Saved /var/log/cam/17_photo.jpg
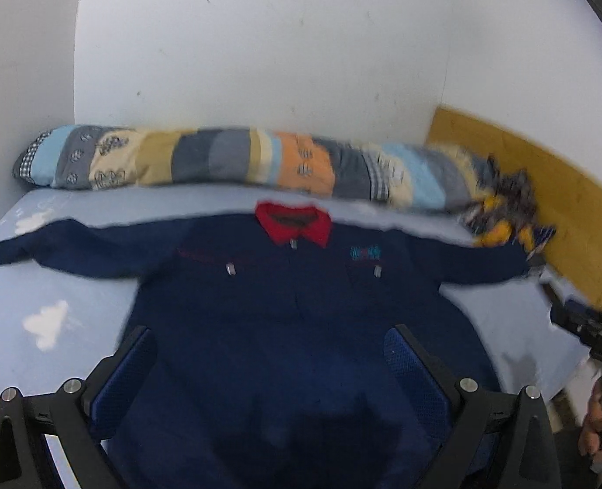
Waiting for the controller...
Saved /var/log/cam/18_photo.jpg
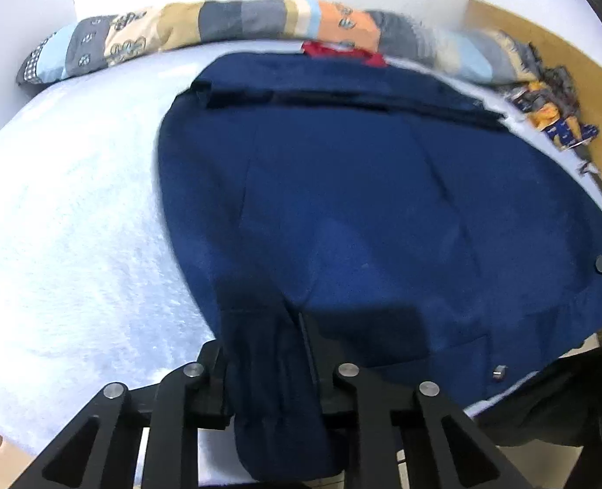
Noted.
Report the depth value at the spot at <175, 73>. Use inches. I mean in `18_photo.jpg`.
15
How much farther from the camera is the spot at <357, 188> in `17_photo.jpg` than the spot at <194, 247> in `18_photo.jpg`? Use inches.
25
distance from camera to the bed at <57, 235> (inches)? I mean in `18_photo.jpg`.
6
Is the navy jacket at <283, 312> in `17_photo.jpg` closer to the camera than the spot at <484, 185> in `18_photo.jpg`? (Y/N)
N.
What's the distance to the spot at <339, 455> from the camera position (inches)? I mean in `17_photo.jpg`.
8
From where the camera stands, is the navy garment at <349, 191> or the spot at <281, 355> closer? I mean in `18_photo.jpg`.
spot at <281, 355>
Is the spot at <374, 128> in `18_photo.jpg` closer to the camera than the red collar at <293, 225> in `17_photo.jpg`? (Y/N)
Y.
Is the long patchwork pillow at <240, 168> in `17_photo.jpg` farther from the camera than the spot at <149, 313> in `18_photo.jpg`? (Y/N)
Y.
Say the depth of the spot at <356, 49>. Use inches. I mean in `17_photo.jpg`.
40
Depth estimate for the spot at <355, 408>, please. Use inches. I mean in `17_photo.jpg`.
10
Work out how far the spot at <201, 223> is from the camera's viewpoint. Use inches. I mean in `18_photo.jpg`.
6
